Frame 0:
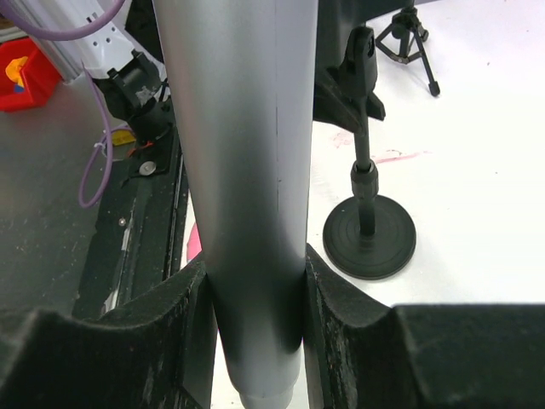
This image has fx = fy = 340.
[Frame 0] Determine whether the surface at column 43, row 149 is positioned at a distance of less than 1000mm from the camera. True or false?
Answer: true
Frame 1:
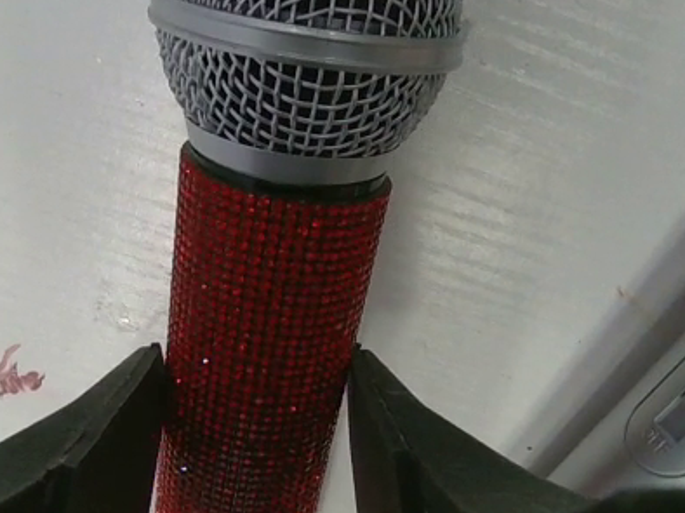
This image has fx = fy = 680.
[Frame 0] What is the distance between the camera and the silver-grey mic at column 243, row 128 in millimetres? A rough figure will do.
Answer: Maybe 74mm.
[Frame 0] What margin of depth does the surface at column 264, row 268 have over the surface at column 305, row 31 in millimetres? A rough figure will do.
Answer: Roughly 27mm.
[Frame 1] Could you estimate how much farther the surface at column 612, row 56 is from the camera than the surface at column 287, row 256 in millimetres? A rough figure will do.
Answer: Depth difference is 28mm.
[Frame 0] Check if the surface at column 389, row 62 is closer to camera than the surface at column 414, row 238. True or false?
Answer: false
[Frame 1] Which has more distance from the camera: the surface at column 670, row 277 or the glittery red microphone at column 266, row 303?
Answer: I think the surface at column 670, row 277.
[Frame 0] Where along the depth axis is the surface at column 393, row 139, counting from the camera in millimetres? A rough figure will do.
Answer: Depth: 495mm.
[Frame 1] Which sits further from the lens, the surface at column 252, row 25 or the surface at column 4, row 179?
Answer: I'd go with the surface at column 4, row 179.
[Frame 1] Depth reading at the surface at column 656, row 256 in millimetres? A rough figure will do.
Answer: Around 159mm.
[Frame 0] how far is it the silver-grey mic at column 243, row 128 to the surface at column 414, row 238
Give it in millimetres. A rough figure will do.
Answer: Roughly 365mm.
